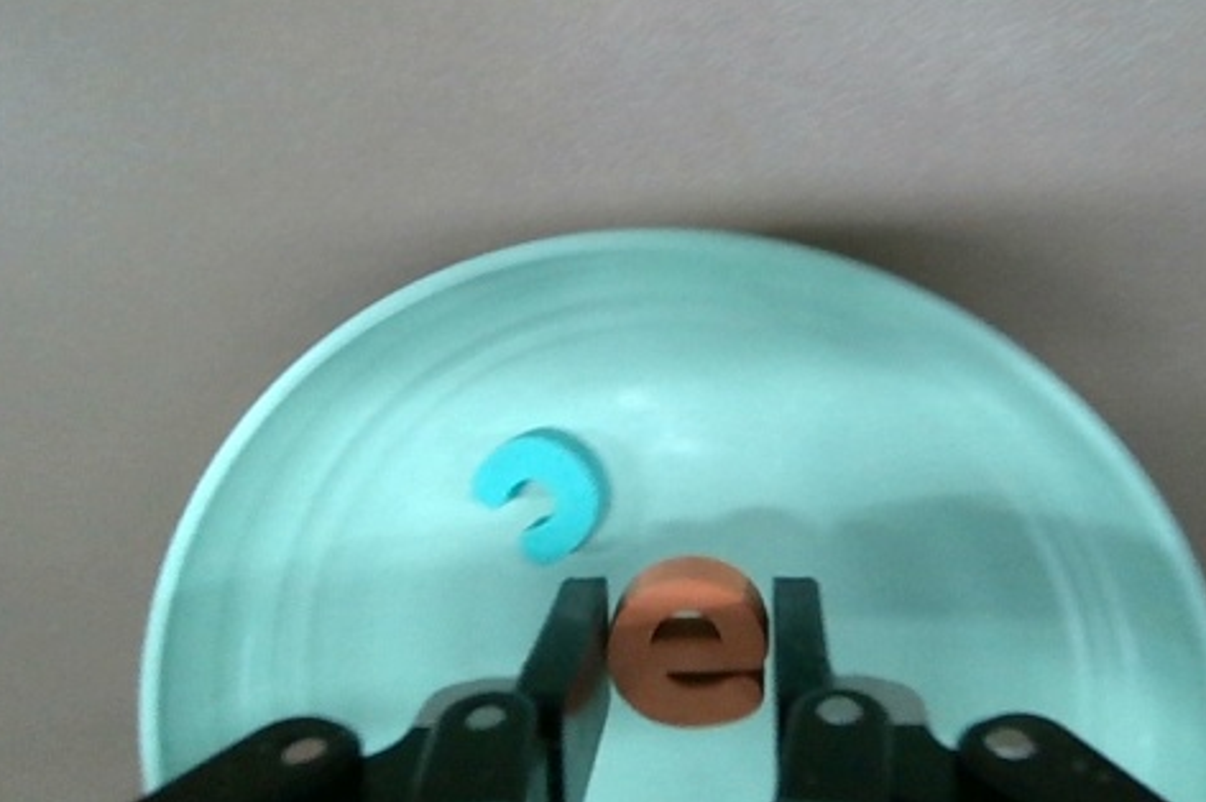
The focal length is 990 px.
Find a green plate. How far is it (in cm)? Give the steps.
Location: (788, 409)
Endpoints: (194, 496), (1187, 546)
Apparent span = sqrt((1187 - 194)^2 + (546 - 496)^2) = 994 px
Actual span ≈ 17.4 cm
Distance from the camera = focal length * actual span / apparent span = 990 * 17.4 / 994 = 17.3 cm
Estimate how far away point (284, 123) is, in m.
0.193
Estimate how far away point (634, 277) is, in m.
0.172
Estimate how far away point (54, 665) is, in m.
0.210
